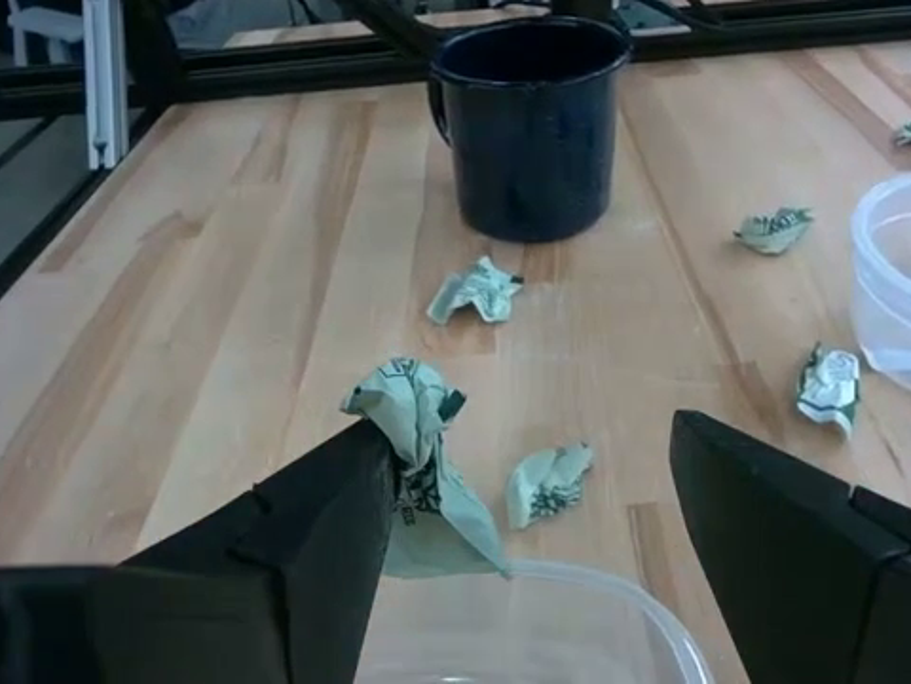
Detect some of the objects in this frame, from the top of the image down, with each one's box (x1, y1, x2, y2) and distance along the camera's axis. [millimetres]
- dark blue mug: [429, 17, 632, 241]; 283 mm
- crumpled paper: [734, 207, 812, 256]; 309 mm
- crumpled paper: [427, 256, 524, 325]; 297 mm
- crumpled paper: [797, 344, 860, 437]; 238 mm
- crumpled paper: [342, 357, 507, 578]; 113 mm
- crumpled paper: [507, 443, 594, 530]; 218 mm
- clear plastic container: [357, 560, 712, 684]; 194 mm

